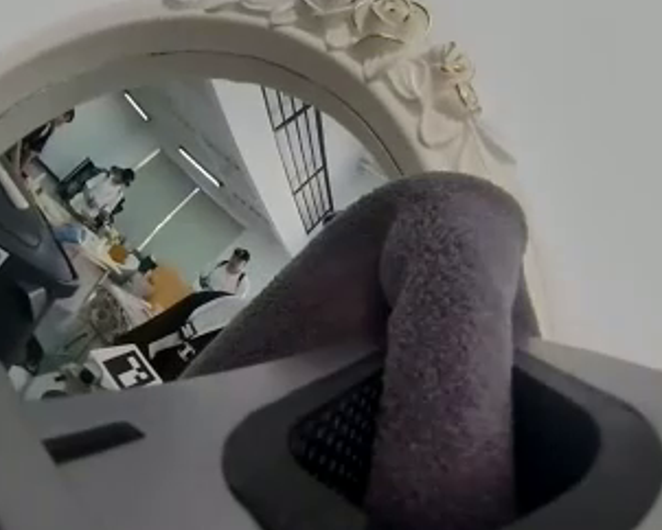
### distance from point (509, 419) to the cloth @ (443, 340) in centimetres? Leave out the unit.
2.5

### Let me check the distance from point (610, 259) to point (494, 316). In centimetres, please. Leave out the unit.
10.9

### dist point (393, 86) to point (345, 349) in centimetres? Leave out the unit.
14.6

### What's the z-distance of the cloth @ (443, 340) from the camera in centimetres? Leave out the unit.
8.0

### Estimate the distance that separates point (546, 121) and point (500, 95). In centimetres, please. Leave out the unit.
3.4

